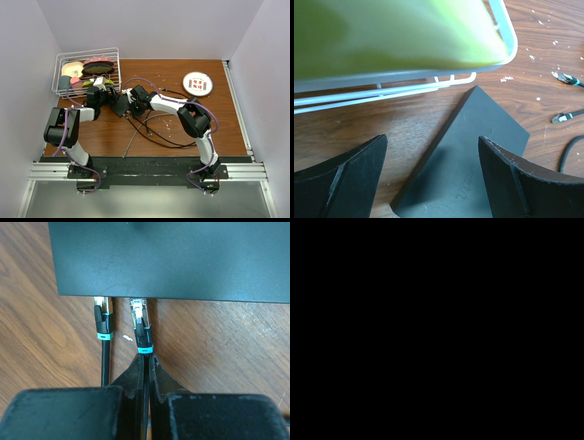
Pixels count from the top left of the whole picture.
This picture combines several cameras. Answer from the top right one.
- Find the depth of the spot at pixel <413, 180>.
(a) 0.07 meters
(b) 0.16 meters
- b
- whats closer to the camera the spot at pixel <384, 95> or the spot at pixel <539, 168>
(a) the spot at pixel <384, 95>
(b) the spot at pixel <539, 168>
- b
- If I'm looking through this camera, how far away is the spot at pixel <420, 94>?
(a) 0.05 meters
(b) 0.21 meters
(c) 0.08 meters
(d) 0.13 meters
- b
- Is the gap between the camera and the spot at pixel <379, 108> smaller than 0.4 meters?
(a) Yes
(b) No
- a
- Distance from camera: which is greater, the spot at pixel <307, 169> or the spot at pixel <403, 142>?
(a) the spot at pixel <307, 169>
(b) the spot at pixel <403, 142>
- b
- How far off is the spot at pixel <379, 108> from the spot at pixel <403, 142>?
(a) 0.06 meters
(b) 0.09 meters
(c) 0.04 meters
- c
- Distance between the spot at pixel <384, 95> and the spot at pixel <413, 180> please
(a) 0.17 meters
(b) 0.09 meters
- b
